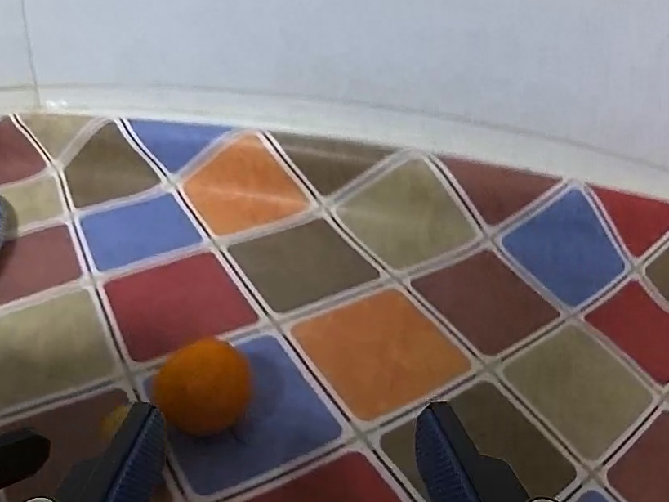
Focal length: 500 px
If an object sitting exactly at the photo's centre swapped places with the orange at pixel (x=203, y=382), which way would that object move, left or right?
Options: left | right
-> left
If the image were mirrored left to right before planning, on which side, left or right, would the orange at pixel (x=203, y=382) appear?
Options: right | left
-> right
